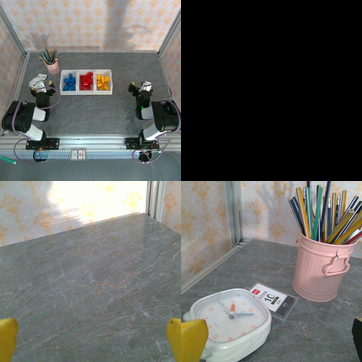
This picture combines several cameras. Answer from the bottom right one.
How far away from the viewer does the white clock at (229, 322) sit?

7.3 inches

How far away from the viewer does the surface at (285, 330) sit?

8.6 inches

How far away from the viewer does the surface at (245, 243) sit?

20.8 inches

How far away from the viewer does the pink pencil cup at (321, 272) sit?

9.3 inches

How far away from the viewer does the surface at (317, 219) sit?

9.1 inches

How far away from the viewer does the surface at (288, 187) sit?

16.8 inches

